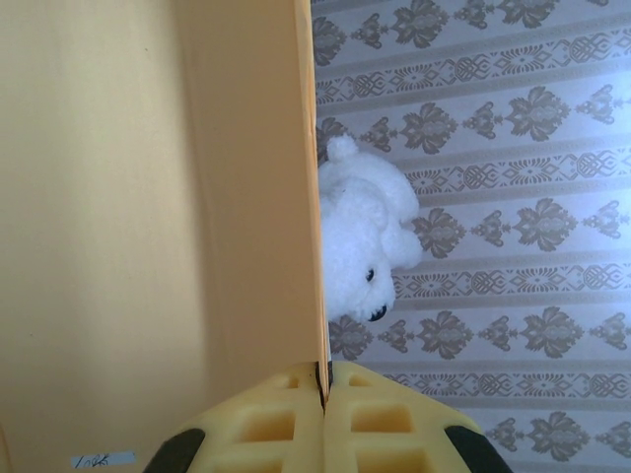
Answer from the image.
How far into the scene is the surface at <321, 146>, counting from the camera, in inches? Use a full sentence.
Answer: The distance from the camera to the surface at <321, 146> is 21.7 in.
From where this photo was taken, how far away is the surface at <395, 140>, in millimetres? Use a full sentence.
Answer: In camera coordinates, the surface at <395, 140> has a depth of 526 mm.
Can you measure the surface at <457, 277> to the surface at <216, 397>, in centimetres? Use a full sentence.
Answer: The straight-line distance between the surface at <457, 277> and the surface at <216, 397> is 43.7 cm.
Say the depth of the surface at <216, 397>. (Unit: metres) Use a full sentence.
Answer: The camera is separated from the surface at <216, 397> by 0.150 m.
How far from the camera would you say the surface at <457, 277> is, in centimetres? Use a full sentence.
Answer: Measured from the camera, the surface at <457, 277> is 52.1 cm away.
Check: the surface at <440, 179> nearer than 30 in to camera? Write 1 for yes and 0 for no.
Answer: 1
